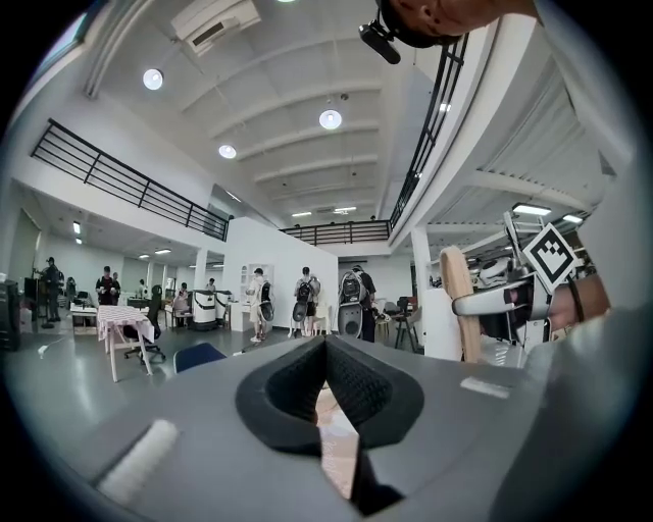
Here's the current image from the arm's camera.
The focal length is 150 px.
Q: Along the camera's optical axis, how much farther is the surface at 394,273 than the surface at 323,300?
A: The gap is 2.10 m.
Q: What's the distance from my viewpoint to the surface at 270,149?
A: Somewhere near 4.94 m.
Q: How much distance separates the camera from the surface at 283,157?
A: 5.39 m from the camera.
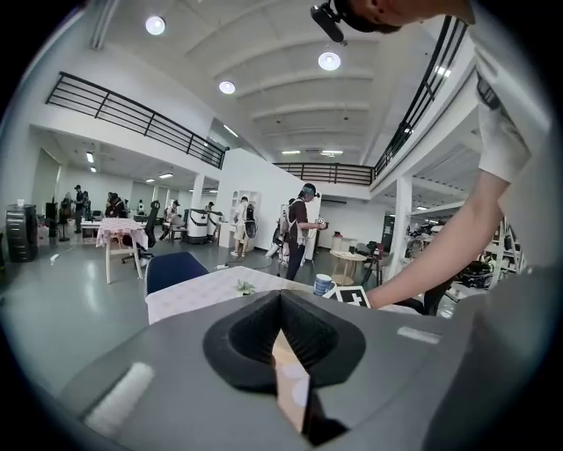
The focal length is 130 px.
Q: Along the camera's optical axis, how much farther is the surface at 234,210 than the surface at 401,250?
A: The gap is 2.22 m.
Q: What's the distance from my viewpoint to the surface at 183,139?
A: Somewhere near 3.24 m.
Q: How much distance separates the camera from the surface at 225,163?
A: 4.72 m from the camera.
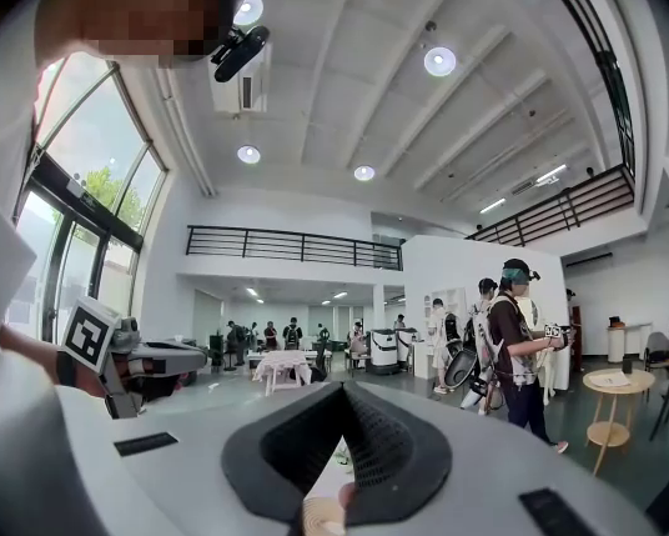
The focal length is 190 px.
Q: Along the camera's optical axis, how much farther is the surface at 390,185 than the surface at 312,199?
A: The gap is 0.84 m.
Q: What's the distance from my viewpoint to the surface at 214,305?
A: Somewhere near 6.98 m.
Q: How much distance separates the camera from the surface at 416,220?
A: 6.48 m from the camera.
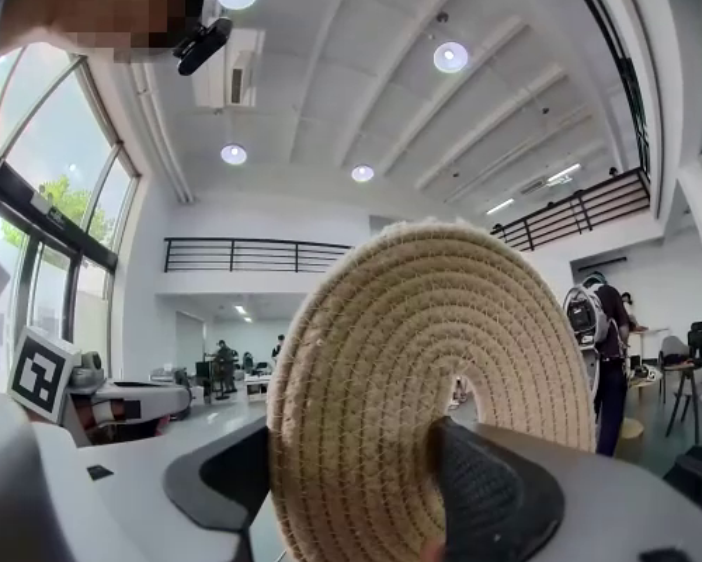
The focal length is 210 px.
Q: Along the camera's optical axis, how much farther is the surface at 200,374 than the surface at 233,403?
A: The gap is 1.44 m.
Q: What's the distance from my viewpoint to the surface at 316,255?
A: Somewhere near 5.27 m.
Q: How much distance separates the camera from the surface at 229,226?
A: 4.72 m from the camera.
